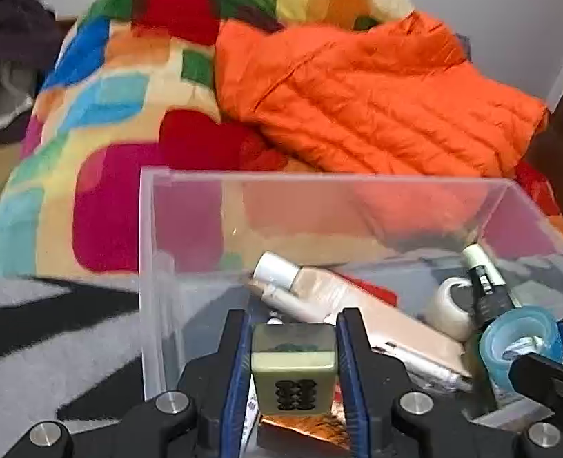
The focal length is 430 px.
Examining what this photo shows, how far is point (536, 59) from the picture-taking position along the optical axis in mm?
1912

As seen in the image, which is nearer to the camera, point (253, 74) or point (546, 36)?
point (253, 74)

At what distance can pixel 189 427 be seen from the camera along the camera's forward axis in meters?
0.075

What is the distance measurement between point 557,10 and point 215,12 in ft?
6.622

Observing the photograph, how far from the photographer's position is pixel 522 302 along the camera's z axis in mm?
273

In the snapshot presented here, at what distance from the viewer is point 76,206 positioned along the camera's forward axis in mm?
374

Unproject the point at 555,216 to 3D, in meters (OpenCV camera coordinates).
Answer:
(0.469, -0.018, 0.617)

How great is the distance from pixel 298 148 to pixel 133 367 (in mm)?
348

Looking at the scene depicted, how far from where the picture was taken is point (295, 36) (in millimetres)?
578

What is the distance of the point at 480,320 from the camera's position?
0.223 metres

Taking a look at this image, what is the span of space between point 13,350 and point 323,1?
2.618 ft

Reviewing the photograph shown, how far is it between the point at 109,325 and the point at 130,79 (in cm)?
45.8

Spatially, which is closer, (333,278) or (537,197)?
(333,278)

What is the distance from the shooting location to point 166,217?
0.227m

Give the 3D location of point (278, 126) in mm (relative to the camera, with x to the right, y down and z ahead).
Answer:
(-4, -124, 506)

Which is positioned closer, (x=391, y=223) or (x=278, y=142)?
(x=391, y=223)

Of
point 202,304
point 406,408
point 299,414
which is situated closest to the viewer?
point 406,408

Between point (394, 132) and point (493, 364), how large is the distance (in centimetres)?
39.1

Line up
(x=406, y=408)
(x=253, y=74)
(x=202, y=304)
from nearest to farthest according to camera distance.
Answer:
(x=406, y=408) < (x=202, y=304) < (x=253, y=74)

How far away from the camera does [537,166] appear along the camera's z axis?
1783 millimetres

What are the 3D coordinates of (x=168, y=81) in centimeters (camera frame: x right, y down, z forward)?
(-16.6, -21.4, 57.8)

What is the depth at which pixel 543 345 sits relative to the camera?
153mm

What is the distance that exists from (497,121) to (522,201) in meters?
0.304
